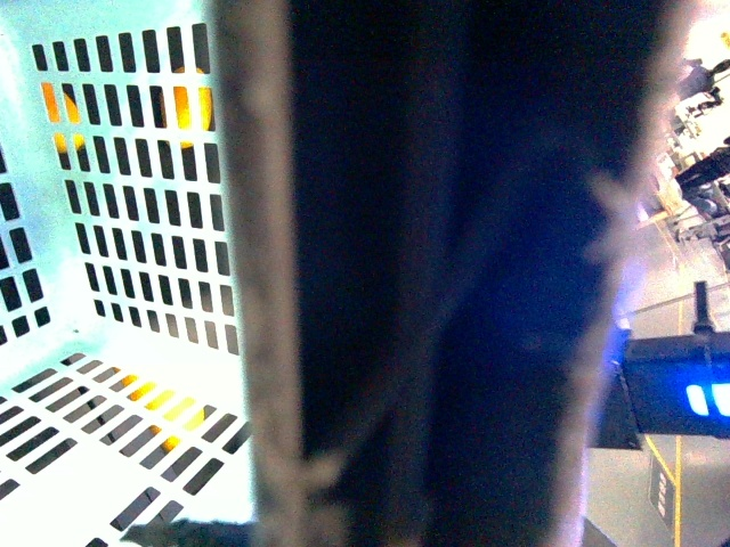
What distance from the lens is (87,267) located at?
302 millimetres

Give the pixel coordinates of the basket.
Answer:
(127, 228)

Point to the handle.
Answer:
(456, 286)
